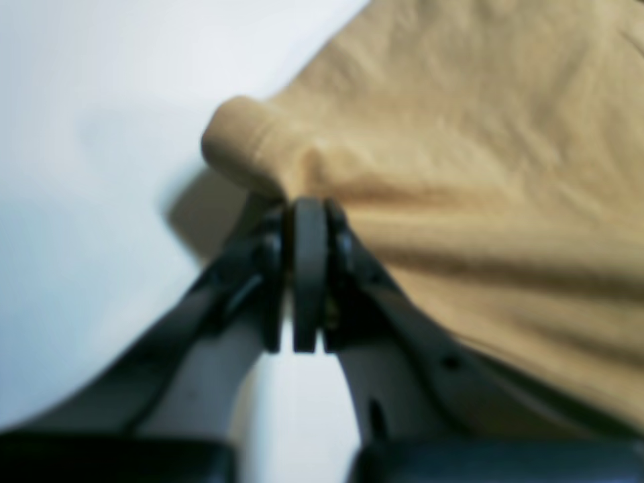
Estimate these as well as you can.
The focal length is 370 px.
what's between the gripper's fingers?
a fold of tan fabric is between the gripper's fingers.

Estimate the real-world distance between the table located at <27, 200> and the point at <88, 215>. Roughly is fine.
24 mm.

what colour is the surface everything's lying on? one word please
white

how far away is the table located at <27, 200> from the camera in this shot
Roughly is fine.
136 mm.

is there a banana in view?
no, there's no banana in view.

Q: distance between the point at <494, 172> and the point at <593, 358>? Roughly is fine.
99 mm.

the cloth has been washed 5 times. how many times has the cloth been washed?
it's been washed 5 times.

